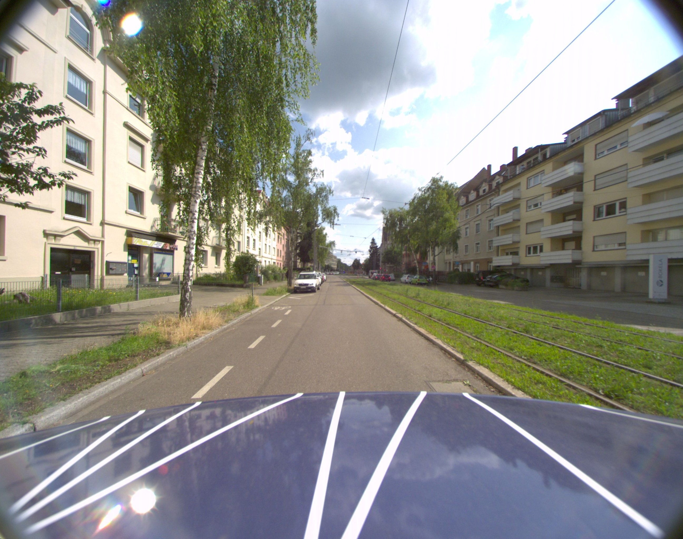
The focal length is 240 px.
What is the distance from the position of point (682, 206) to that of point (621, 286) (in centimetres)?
701

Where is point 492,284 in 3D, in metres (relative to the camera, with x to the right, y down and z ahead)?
(17.02, 1.46, 27.36)

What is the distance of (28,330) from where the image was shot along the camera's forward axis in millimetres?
5548

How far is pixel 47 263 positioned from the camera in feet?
36.1

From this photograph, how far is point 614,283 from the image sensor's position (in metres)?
20.4

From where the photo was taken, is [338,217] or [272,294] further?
[338,217]

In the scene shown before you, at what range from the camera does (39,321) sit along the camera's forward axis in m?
5.94

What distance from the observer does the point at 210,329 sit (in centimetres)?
632

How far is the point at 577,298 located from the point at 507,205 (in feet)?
65.9

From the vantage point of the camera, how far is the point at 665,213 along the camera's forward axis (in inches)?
653

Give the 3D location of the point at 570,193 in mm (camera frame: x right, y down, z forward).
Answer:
(22192, -7704, 23380)

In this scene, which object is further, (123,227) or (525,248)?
(525,248)

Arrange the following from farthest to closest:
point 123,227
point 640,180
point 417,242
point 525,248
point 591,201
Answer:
point 417,242
point 525,248
point 591,201
point 640,180
point 123,227

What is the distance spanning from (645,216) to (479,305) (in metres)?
17.5

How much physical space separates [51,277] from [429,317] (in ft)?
53.9

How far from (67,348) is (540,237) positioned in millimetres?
37080

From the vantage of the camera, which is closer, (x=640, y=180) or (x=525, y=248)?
(x=640, y=180)

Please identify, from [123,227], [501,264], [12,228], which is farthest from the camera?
[501,264]

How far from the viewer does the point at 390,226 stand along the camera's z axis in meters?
42.4

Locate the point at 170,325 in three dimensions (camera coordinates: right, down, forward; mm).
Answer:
(-4533, 1392, 6311)

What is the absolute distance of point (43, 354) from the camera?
14.6 ft

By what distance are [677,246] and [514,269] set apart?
15828 millimetres

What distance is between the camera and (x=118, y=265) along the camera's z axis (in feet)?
47.0
